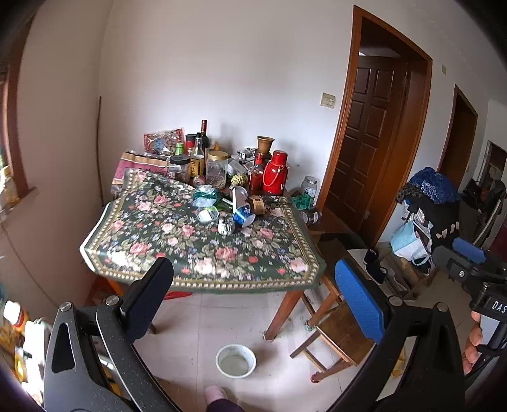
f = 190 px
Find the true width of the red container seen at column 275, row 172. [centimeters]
It measures about 10.1 cm.
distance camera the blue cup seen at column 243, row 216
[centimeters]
Roughly 62.1 cm.
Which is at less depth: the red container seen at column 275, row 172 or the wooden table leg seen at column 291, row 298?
The wooden table leg, by the look of it.
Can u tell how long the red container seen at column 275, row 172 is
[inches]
7.6 in end to end.
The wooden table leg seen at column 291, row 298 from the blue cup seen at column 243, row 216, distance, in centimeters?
Roughly 36.0 cm.
